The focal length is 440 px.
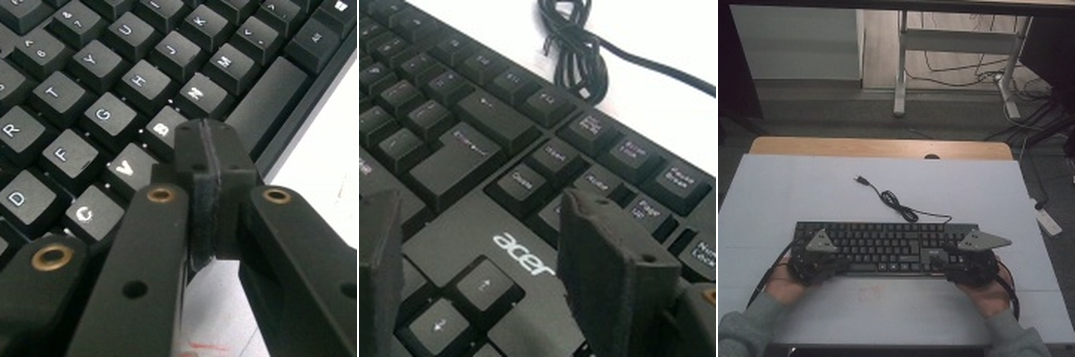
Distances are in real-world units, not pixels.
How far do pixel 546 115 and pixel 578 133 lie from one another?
0.015 m

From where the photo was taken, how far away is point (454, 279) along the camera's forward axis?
0.443ft

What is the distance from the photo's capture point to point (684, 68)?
25.6cm

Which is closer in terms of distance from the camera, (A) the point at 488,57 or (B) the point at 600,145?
(B) the point at 600,145

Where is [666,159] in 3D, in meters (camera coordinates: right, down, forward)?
(0.046, -0.007, 0.175)

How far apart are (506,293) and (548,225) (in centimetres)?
2.9

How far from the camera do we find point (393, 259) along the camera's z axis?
8.4 centimetres

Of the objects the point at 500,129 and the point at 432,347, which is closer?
the point at 432,347

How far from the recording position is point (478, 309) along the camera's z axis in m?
0.127

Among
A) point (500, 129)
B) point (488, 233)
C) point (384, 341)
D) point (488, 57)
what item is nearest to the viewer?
point (384, 341)

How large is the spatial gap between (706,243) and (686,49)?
152mm

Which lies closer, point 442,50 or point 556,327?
point 556,327

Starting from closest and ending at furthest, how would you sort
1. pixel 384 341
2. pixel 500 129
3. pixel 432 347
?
pixel 384 341 → pixel 432 347 → pixel 500 129

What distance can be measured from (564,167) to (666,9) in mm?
179

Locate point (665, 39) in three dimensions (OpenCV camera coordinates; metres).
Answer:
(0.070, -0.079, 0.274)

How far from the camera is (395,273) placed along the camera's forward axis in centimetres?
8.5

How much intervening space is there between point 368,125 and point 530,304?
0.095 meters

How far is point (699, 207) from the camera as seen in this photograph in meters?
0.165

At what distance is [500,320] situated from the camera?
0.425ft

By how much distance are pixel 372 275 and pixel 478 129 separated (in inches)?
4.55

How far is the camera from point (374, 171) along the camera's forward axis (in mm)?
154

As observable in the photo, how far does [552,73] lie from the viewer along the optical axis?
0.787ft

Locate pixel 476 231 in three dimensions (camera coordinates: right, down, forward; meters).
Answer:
(-0.021, 0.018, 0.148)
